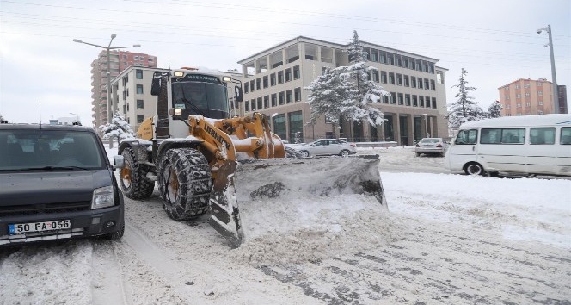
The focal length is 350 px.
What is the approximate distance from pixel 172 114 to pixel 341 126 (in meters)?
46.4

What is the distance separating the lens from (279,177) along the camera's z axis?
507 cm

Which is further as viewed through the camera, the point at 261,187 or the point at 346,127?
the point at 346,127

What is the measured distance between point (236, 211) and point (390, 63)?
5667cm

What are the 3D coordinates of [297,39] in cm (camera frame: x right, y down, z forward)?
(156, -1518, 4691)

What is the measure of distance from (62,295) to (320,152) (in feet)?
76.4

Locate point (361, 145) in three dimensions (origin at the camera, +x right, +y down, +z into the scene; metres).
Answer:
(9.42, -0.90, 43.25)

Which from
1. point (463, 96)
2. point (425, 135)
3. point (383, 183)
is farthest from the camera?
point (425, 135)

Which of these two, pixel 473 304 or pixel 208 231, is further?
pixel 208 231

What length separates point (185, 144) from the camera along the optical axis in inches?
242

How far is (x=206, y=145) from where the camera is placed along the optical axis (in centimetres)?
604

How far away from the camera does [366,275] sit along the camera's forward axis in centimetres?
368

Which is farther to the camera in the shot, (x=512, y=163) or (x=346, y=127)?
(x=346, y=127)

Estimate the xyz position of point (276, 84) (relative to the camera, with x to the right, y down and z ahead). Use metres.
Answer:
(-1.35, -10.13, 52.44)

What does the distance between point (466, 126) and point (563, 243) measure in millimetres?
8766

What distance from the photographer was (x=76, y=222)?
4066 mm

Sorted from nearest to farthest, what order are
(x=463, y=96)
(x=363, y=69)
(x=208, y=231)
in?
(x=208, y=231) → (x=363, y=69) → (x=463, y=96)

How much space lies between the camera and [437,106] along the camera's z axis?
63906 millimetres

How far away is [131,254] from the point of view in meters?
4.39

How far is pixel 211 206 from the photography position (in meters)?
5.16

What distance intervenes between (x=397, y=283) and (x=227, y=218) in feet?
7.53

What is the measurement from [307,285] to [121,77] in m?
73.0

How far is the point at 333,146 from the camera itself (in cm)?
2622
